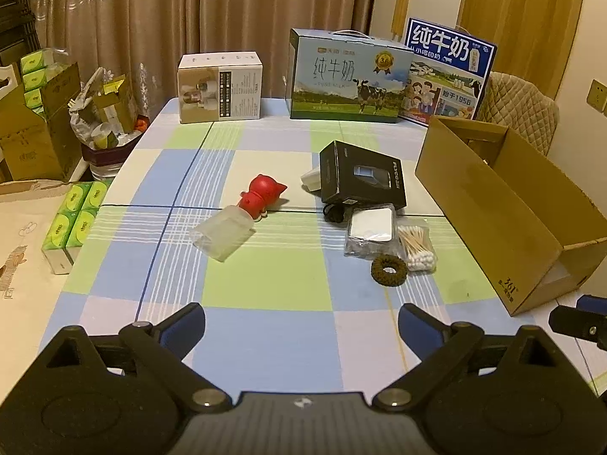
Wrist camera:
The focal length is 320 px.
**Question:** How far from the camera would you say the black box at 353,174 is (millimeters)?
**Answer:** 416

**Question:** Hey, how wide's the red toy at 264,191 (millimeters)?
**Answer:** 41

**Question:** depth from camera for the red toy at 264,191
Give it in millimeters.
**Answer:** 440

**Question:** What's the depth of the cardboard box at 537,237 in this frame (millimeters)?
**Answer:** 300

